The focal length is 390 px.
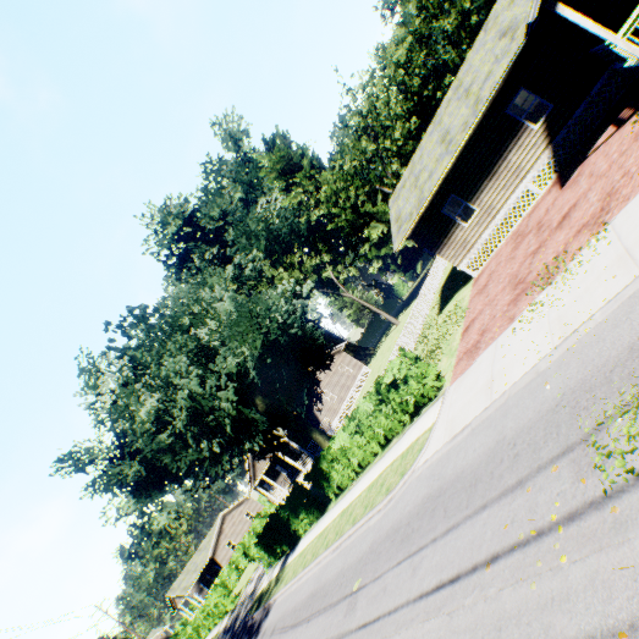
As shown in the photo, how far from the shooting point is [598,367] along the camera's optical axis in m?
6.48

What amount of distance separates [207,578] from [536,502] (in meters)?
68.5

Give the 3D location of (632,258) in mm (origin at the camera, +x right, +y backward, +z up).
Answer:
(6097, -7493, 1180)

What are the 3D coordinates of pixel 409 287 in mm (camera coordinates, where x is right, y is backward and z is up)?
(17627, -75736, 6041)

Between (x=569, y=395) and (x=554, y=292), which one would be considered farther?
(x=554, y=292)

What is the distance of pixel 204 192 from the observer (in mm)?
61097

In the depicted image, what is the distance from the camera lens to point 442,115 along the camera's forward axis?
2163 cm

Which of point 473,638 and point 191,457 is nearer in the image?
point 473,638

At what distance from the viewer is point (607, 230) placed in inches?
369

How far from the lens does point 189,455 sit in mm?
16392

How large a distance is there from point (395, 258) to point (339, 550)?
37.5 metres

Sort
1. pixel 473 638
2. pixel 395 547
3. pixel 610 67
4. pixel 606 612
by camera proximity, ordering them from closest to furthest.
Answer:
pixel 606 612 < pixel 473 638 < pixel 395 547 < pixel 610 67

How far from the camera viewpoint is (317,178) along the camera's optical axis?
45.4 meters

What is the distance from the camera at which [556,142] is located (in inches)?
678

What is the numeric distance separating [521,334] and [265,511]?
4967 centimetres

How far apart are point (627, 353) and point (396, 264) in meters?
40.2

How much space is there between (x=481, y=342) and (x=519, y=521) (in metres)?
8.07

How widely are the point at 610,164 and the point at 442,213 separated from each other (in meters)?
8.79

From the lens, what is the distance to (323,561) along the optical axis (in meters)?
15.5

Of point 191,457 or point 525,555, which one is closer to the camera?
point 525,555

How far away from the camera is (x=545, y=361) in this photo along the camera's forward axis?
827 centimetres

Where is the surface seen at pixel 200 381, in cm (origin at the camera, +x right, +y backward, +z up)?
(-497, -1652, -265)

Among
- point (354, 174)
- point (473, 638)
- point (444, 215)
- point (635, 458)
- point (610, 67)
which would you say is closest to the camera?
point (635, 458)
